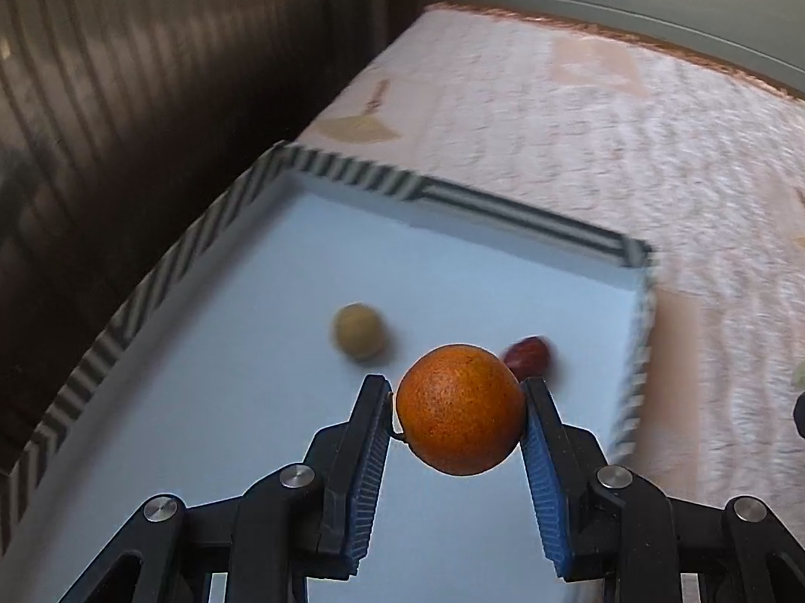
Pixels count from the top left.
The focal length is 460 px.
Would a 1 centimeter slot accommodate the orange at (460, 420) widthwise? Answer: No
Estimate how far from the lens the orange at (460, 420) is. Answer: Around 9.8 centimeters.
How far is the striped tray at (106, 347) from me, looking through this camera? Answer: Depth: 17.1 centimeters.
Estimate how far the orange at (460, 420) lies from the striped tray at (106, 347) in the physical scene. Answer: About 17.9 centimeters, straight-line.
